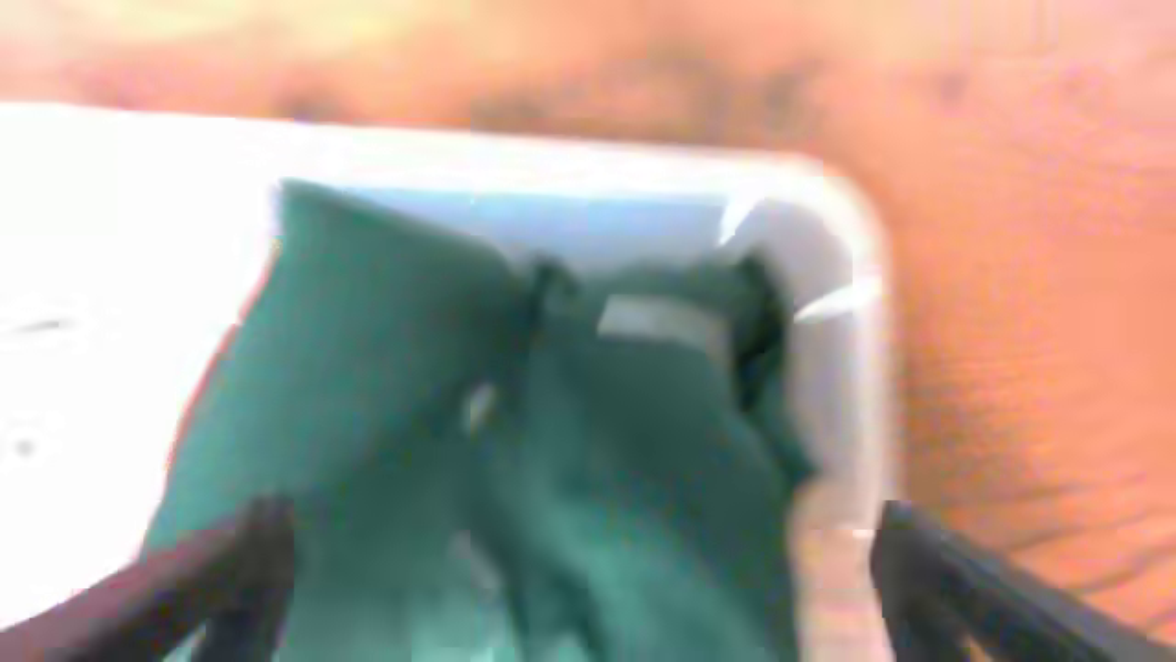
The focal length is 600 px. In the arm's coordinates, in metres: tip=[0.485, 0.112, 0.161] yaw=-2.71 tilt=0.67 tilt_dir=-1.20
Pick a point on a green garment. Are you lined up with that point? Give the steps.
Green garment: pixel (550, 423)
Going straight down, the gripper lands at: (572, 523)
Error right in the picture ≈ -0.007 m
Error up in the picture ≈ 0.024 m
Picture right, in the arm's axes = (cos(yaw), sin(yaw)) = (cos(-2.71), sin(-2.71)) = (-0.908, -0.418)
Picture up, in the arm's axes = (-sin(yaw), cos(yaw)) = (0.418, -0.908)
Move = error right * picture right + error up * picture up = -0.007 * (-0.908, -0.418) + 0.024 * (0.418, -0.908) = (0.016, -0.019) m
Target = tip + move = (0.485, 0.112) + (0.016, -0.019) = (0.501, 0.093) m
Length of the move = sqrt(0.016^2 + (-0.019)^2) = 0.025 m
Lined up (within 0.02 m)? 0.025 >= 0.02, so no
